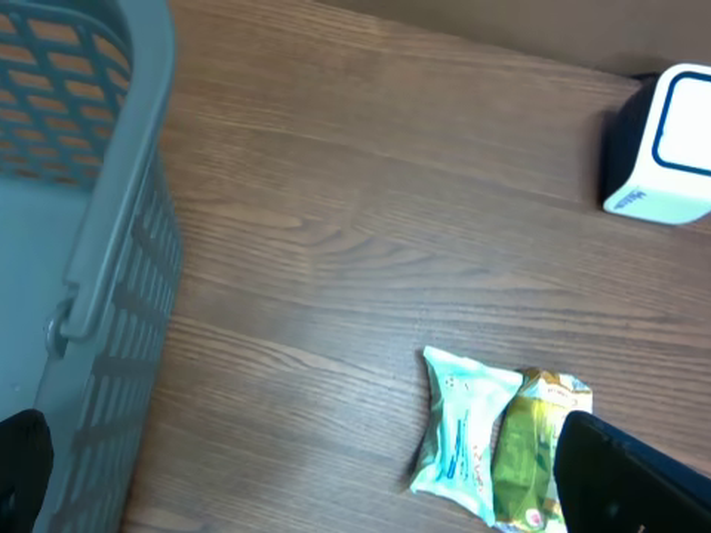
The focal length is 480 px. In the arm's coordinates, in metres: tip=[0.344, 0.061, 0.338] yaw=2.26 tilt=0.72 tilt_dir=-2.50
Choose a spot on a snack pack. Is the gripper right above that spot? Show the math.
Snack pack: pixel (476, 387)
Where the gripper would land: (277, 407)
Gap right in the image ≈ 0.171 m
Gap up in the image ≈ 0.019 m
Image right, in the arm's axes = (cos(yaw), sin(yaw)) = (cos(2.26), sin(2.26)) = (-0.636, 0.772)
Image up, in the arm's axes = (-sin(yaw), cos(yaw)) = (-0.772, -0.636)
Move = gap right × image right + gap up × image up = 0.171 × (-0.636, 0.772) + 0.019 × (-0.772, -0.636) = (-0.123, 0.120) m
Goal = tip + move = (0.344, 0.061) + (-0.123, 0.120) = (0.221, 0.181) m
Length of the move = √((-0.123)² + 0.120²) = 0.172 m
Lined up (within 0.02 m)? 0.172 ≥ 0.02, so no
